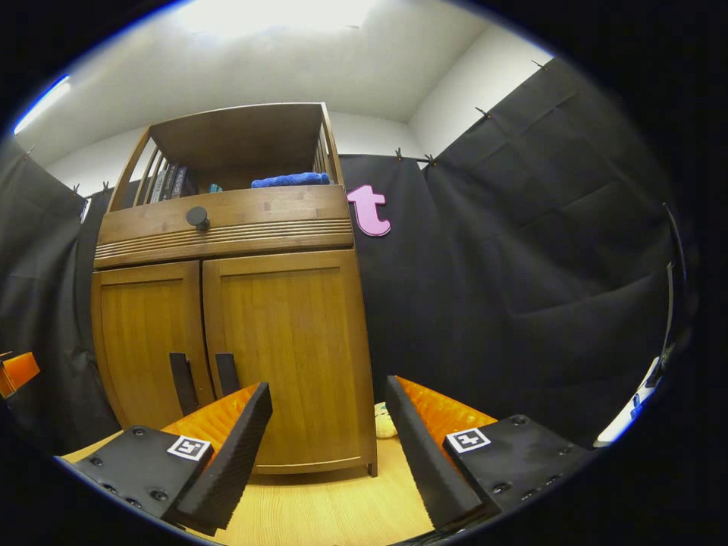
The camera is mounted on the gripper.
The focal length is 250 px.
Input: How far from the camera would you say the point at [428, 297] is, in cm?
Output: ~111.8 cm
Input: Is the separation between the shoe cabinet at [228, 227] and the camera under 80 cm?
Output: yes
Input: The point at [167, 375]: more than 15 cm from the lens or not?
Output: yes
Input: Please report the distance between the lens and the point at [505, 284]. Use cm.
Output: ~86.3 cm
Input: Along the viewing direction, how far away is the point at [357, 327], in cm?
Output: ~40.5 cm
